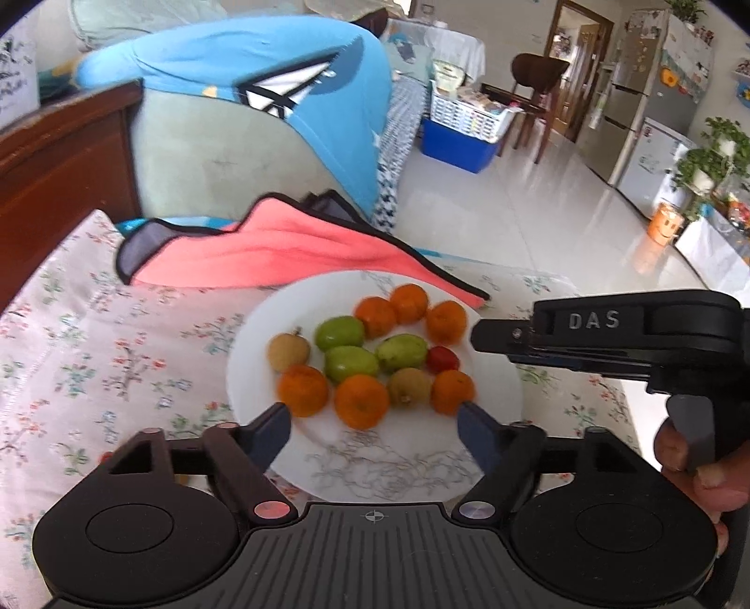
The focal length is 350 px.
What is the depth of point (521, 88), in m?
2.305
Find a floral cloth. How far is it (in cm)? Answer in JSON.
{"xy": [94, 352], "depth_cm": 21.3}
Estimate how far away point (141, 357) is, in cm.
22.0
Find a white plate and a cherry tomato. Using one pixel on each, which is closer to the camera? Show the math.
White plate: pixel (244, 375), depth ≈ 21.5 cm
Cherry tomato: pixel (441, 359), depth ≈ 24.3 cm
Depths: 21.5 < 24.3
Closer: white plate
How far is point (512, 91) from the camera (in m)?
2.277
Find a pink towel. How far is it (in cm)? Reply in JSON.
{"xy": [282, 254], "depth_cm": 29.9}
